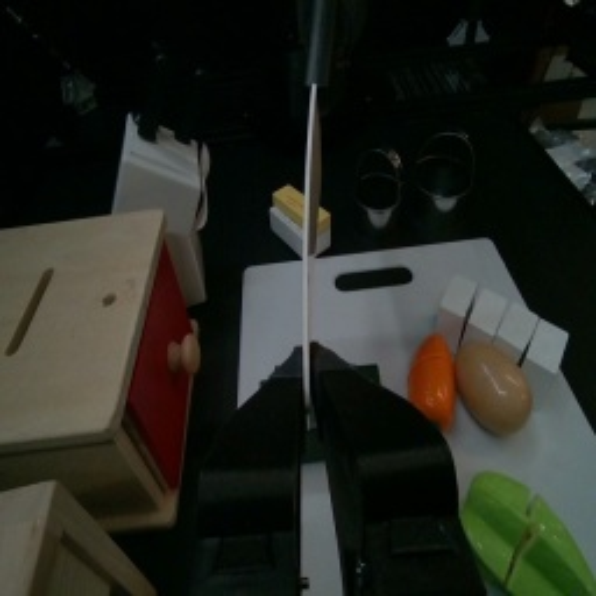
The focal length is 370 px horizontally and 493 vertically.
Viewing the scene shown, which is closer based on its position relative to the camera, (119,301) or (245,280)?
(119,301)

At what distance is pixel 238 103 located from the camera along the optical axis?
572 millimetres

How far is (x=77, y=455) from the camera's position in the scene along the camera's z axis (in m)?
0.19

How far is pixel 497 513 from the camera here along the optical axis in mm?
198

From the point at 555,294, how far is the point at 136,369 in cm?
35.3

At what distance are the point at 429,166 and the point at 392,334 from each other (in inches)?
6.70

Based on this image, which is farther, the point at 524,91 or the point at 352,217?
the point at 524,91

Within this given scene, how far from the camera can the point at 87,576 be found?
164 millimetres

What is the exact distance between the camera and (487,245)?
37.0cm

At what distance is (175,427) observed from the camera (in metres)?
0.26

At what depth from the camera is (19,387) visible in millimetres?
194

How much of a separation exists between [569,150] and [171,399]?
78.7cm

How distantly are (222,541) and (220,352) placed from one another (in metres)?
0.26

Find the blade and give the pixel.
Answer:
(313,257)

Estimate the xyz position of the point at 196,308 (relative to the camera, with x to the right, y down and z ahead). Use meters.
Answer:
(-0.100, 0.006, 0.358)

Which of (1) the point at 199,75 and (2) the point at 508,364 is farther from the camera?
(1) the point at 199,75

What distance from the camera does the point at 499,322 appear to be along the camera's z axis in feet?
0.87

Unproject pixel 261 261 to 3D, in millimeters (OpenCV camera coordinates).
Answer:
(-39, -31, 387)
